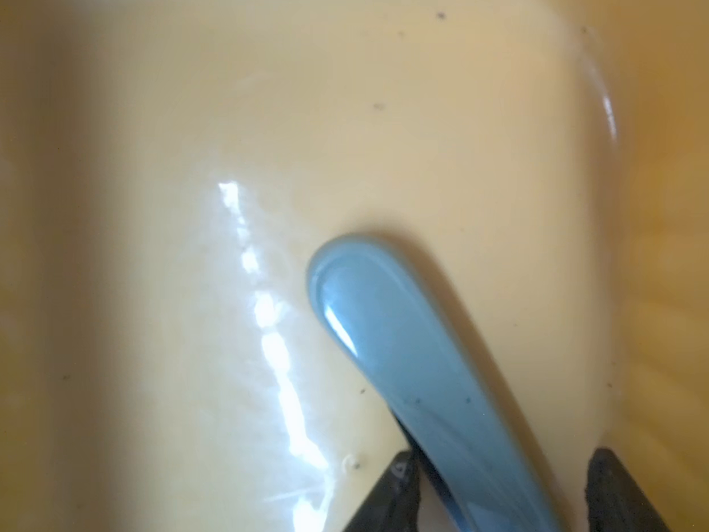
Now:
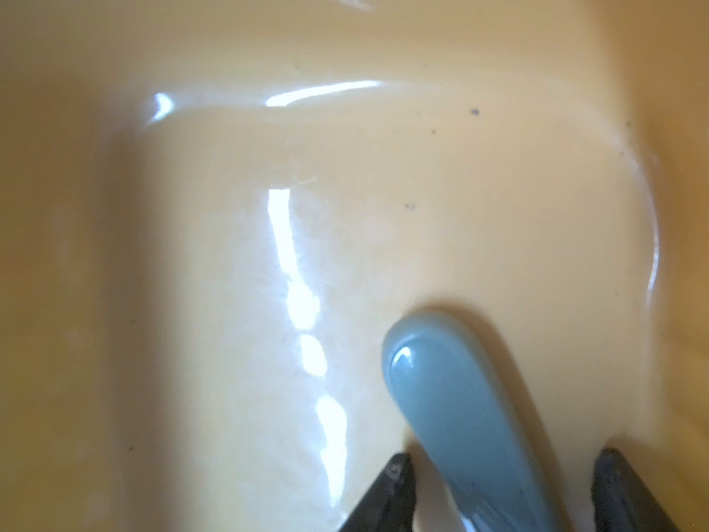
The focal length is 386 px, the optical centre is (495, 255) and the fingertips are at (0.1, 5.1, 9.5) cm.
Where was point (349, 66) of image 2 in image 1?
out of view
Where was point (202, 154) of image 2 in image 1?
[158, 44]
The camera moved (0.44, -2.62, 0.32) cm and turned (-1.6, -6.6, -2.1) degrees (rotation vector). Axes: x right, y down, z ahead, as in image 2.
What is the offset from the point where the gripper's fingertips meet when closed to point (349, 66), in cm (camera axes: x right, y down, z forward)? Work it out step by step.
Same point in image 1: out of view, so can't triangulate
Depth ~ 8.6 cm
Right of the camera ~ -3.3 cm
Down from the camera ~ -3.9 cm
From the fingertips = (right, down, depth) - fingertips = (-3.3, -3.9, 8.6) - (0.1, 5.1, 9.5) = (-3.4, -9.0, -0.9) cm
Between the fingers? no
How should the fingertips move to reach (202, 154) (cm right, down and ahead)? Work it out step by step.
Same point in image 1: (158, 44)
Lens distortion: small
With the camera's turn undone = (158, 44) rotated by (1.6, 6.6, 2.1) degrees = (232, 38)
Parallax in y = 38 - 154 = -116 px
Pixels from centre = 38 - 255 = -217 px
Depth = (focal length * move down - pixels from centre * move ahead) / parallax = (386 * (-2.62) - (-217) * 0.32) / (-116) = (-1011.32 - (-69.44)) / (-116) = -941.88 / (-116) = 8.1 cm
Right of the camera = (x - centre x) * depth / focal length = (202 - 495) * 8.1 / 386 = -6.1 cm
Down from the camera = (y - centre y) * depth / focal length = (154 - 255) * 8.1 / 386 = -2.1 cm
From the fingertips = (right, down, depth) - fingertips = (-6.1, -2.1, 8.1) - (0.1, 5.1, 9.5) = (-6.2, -7.2, -1.4) cm
Between the fingers? no
